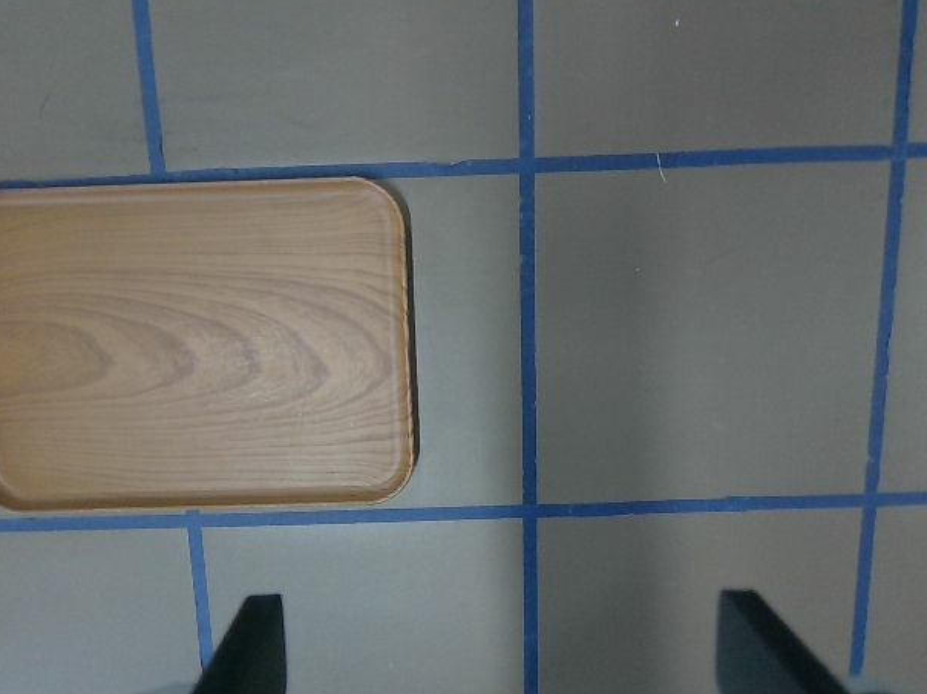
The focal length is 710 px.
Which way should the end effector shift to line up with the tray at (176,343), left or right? Left.
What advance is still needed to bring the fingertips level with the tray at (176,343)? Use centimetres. 33.2 cm.
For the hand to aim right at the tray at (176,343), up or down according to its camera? Up.
